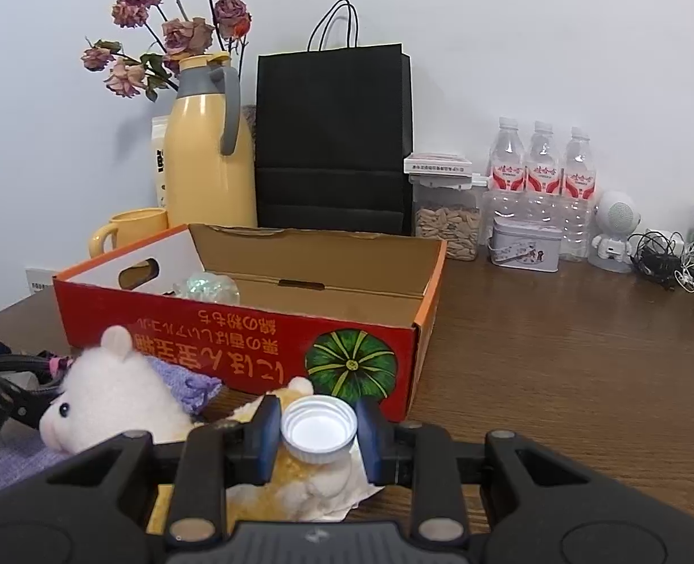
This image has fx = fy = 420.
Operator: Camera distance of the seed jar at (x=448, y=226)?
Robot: ~615 millimetres.
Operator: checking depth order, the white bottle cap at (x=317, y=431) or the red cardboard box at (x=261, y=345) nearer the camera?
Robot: The white bottle cap.
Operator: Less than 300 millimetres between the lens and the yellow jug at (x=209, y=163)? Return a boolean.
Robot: False
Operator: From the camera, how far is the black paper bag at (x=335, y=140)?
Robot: ~644 millimetres.
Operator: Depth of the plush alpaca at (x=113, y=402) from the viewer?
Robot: ~143 millimetres.
